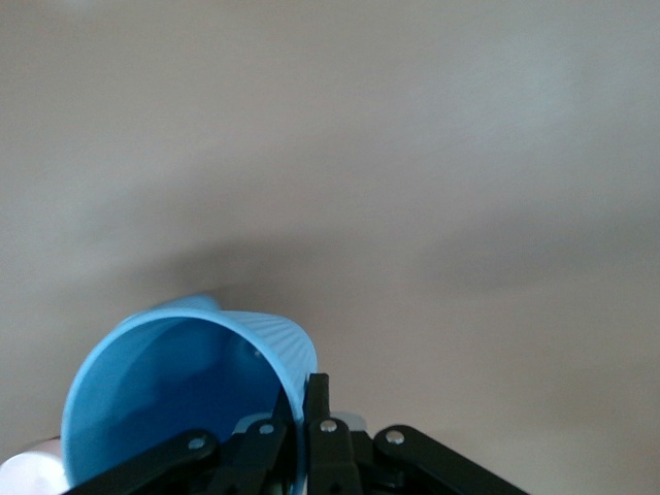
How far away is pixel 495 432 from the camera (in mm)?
477

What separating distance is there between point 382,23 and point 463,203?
203 mm

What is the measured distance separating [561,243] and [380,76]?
0.862ft

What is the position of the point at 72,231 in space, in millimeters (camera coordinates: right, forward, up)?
(-320, 487, 22)

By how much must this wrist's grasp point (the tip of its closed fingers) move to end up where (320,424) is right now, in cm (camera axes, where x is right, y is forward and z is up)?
(0.7, -4.6, 0.8)

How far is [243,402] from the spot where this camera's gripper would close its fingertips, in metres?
0.073

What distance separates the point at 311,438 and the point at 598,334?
0.451 meters

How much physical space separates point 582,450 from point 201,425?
479 millimetres

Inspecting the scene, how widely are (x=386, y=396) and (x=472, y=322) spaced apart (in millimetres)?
139

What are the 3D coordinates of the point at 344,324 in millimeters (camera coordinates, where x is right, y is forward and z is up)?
(15, 474, -89)

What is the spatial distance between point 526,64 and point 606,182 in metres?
0.147

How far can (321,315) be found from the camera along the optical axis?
0.475 meters

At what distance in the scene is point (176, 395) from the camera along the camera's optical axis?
191mm

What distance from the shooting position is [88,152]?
1.525 ft

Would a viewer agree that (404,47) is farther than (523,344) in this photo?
No

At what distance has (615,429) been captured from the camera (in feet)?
1.511

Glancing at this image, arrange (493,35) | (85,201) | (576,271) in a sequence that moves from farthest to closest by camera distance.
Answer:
1. (85,201)
2. (576,271)
3. (493,35)

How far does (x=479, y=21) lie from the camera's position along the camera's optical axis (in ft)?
1.283

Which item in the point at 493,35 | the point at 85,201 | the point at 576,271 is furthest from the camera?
the point at 85,201

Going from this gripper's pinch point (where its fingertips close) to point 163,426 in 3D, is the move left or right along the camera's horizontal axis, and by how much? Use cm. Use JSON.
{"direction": "left", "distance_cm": 6.5}

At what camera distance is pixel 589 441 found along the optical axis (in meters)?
0.466

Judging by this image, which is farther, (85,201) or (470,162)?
(85,201)

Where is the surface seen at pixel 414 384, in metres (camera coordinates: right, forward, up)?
(0.098, 0.479, -0.162)

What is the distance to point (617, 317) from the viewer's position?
1.430 ft

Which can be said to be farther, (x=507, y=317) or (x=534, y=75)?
(x=507, y=317)

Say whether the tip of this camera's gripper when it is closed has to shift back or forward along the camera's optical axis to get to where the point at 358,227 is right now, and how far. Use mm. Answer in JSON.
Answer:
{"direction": "forward", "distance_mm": 286}

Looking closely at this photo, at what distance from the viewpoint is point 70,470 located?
0.137 meters
